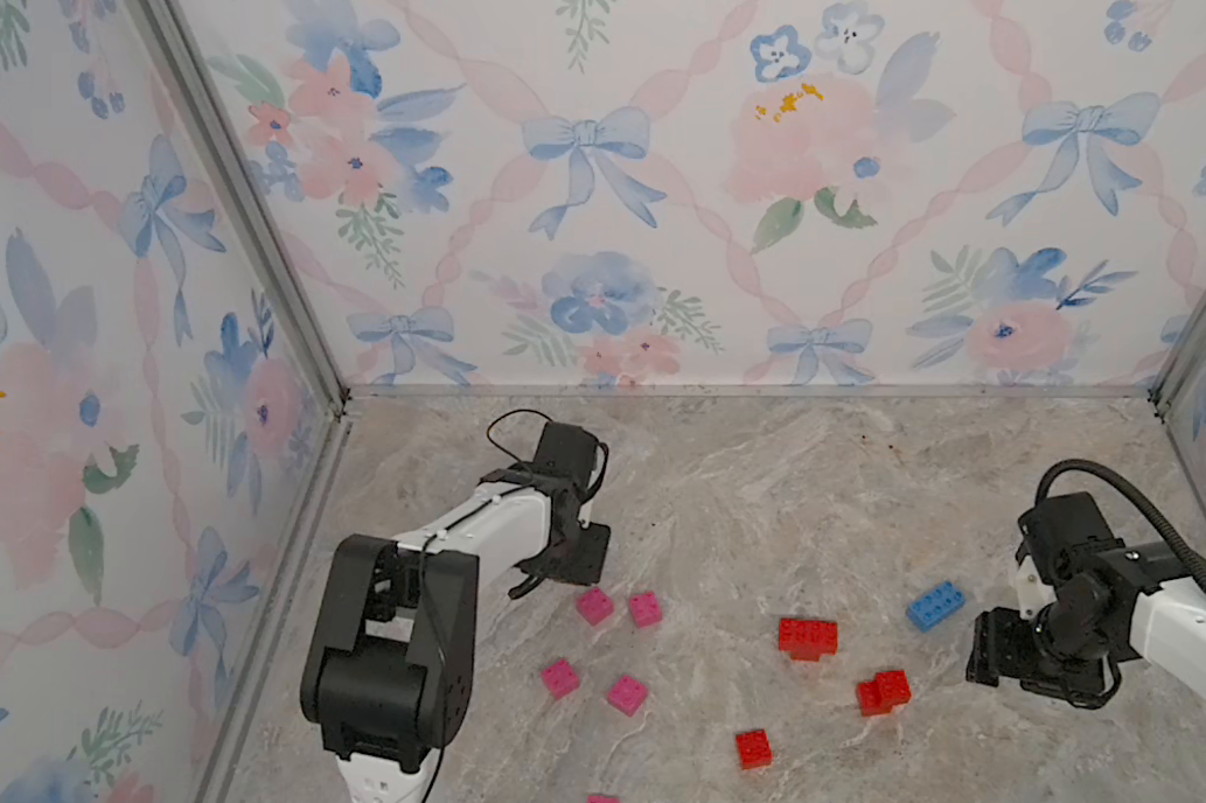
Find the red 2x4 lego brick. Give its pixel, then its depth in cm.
(800, 639), 95.1 cm
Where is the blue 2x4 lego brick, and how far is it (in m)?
(935, 606), 0.993 m
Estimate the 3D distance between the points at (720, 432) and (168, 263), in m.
0.67
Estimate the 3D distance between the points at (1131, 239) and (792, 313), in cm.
42.6
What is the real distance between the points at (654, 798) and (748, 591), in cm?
26.5
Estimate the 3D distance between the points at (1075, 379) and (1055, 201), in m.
0.31
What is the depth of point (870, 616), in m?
1.01
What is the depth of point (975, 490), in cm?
113.1
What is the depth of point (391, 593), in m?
0.59
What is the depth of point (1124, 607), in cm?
61.5
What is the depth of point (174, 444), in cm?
89.7
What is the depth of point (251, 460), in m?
1.06
